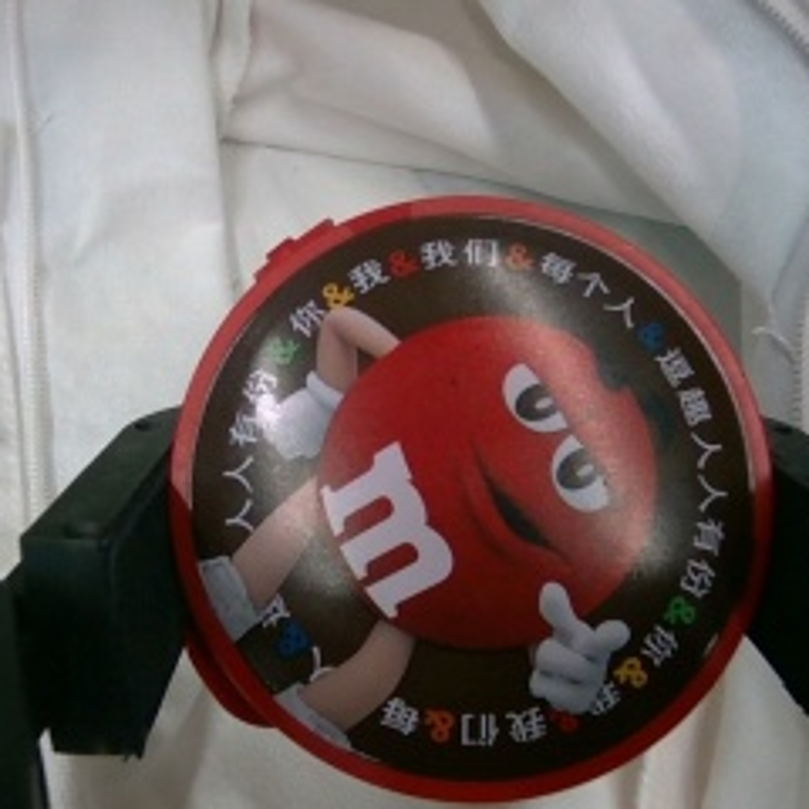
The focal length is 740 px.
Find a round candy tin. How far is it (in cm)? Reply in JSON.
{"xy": [473, 463], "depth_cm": 6.9}
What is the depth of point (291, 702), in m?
0.070
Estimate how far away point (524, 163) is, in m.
0.195
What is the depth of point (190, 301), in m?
0.194
